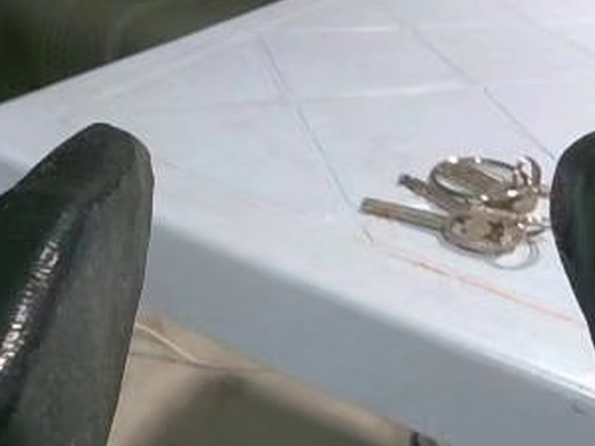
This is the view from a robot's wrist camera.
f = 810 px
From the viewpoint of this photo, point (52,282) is 6.7 centimetres away.
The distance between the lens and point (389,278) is 25.9 centimetres.
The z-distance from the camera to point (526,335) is 23.9 centimetres.
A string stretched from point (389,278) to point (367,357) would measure 2.6 centimetres.
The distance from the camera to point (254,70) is 42.3 centimetres.
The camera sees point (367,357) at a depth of 25.1 centimetres.
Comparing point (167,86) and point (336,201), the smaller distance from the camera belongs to point (336,201).
